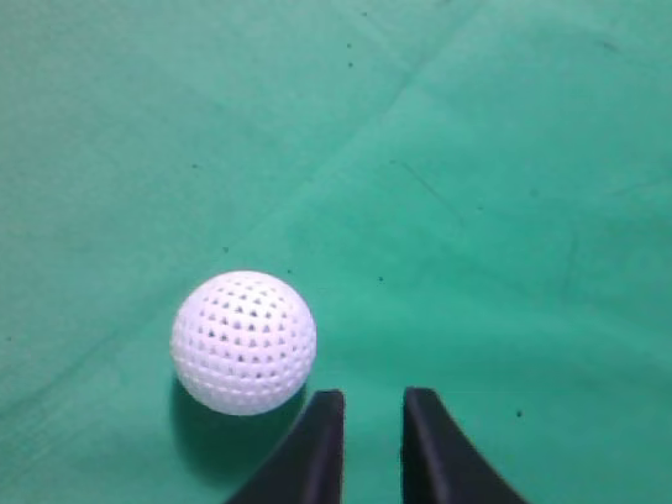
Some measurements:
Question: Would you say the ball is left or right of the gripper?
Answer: left

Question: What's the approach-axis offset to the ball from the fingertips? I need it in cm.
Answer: 3.8

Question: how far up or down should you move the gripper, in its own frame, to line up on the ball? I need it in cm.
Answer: up 0.4

